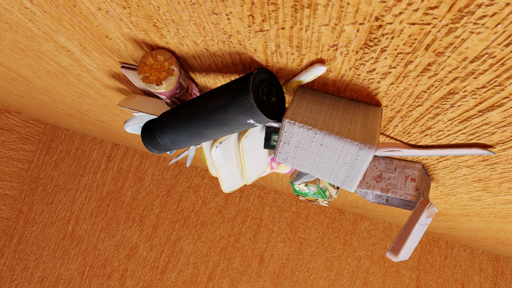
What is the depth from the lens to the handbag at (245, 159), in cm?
68.1
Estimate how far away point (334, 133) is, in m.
0.434
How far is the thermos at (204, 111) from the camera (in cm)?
53.5
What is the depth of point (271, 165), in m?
0.759
